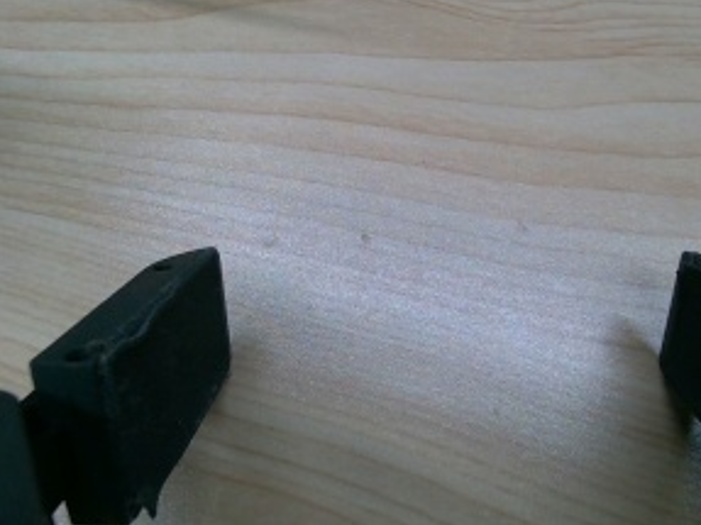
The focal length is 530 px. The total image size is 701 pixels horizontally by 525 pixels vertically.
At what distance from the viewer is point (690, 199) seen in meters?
0.11

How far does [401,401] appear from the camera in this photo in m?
0.10

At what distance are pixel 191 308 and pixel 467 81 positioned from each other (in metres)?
0.09

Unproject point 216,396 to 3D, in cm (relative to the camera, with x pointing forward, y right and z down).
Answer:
(9.4, -2.3, 2.3)

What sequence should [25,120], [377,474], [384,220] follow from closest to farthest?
[377,474] < [384,220] < [25,120]

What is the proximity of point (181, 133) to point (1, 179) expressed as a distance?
4.1 cm

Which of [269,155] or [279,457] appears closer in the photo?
[279,457]

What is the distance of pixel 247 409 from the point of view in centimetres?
9.8

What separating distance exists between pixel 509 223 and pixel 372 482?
0.192ft

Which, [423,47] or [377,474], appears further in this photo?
[423,47]

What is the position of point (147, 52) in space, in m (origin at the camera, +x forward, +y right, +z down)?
(0.143, -0.052, -0.055)

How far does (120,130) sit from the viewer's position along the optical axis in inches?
5.16

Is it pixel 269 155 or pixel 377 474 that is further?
pixel 269 155

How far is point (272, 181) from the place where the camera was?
12.1 cm

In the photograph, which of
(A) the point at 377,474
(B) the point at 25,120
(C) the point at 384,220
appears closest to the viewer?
(A) the point at 377,474

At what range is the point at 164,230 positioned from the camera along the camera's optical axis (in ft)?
0.39

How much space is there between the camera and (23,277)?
0.12 m

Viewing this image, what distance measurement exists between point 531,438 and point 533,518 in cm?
1.3

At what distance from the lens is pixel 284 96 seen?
0.13 m

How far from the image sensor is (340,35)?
0.461 feet

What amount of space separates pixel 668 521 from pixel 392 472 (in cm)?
4.7

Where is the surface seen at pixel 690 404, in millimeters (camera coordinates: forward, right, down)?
(82, 55, 23)

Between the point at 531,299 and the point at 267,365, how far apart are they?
53mm
